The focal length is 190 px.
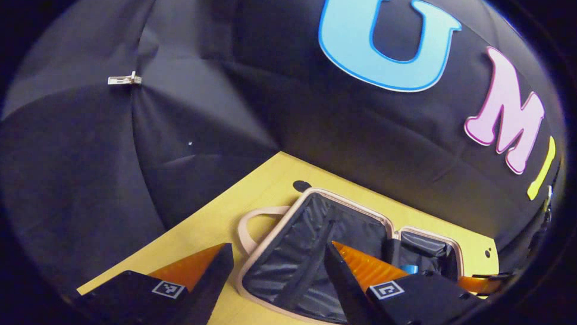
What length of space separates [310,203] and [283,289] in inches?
8.84

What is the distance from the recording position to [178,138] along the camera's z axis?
538mm

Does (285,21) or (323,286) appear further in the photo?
(285,21)

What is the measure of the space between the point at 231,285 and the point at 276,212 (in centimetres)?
18.7

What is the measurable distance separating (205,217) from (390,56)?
21.27 inches

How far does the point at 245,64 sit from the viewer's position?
0.455 metres

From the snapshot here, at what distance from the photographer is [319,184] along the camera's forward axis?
55.8 centimetres

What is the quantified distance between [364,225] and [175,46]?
728 millimetres

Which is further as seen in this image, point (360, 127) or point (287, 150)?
point (287, 150)

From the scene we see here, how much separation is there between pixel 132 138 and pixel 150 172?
148 mm

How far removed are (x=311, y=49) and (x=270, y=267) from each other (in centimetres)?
49.2

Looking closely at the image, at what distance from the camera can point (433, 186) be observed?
0.452 m

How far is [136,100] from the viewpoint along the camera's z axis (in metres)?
0.388

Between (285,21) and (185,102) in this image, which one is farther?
(185,102)

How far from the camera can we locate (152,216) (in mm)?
474

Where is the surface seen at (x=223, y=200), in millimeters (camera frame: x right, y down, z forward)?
(-145, 99, 405)

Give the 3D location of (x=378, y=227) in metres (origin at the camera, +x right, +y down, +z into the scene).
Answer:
(0.208, 0.168, 0.381)

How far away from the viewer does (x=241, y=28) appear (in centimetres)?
37.6

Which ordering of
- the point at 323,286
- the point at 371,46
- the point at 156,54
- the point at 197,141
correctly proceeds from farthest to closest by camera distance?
the point at 197,141
the point at 156,54
the point at 371,46
the point at 323,286

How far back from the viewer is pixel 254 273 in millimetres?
232

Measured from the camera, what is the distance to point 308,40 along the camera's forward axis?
0.344 metres

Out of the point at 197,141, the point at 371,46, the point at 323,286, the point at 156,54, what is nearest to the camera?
the point at 323,286

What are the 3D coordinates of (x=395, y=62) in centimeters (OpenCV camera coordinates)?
(22.8, -23.7, 30.2)
